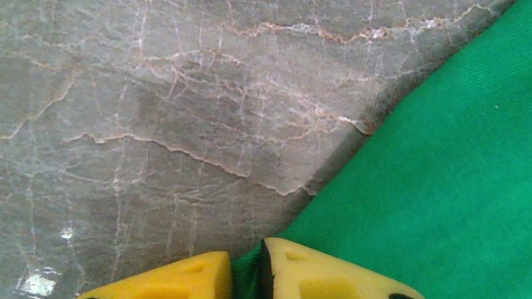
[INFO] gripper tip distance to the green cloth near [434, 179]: 5.4 cm
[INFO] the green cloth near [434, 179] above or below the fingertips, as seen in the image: above
